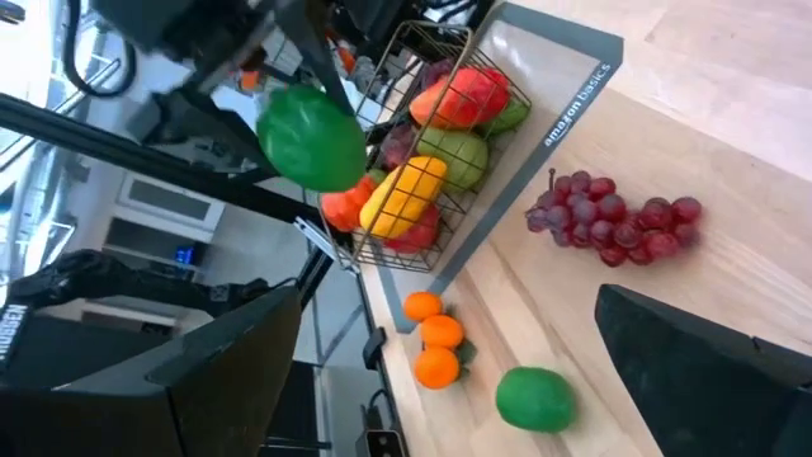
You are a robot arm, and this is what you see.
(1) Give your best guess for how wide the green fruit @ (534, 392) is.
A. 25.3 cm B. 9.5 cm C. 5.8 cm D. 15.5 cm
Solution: C. 5.8 cm
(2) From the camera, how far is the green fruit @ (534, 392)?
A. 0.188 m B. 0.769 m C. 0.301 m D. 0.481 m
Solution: C. 0.301 m
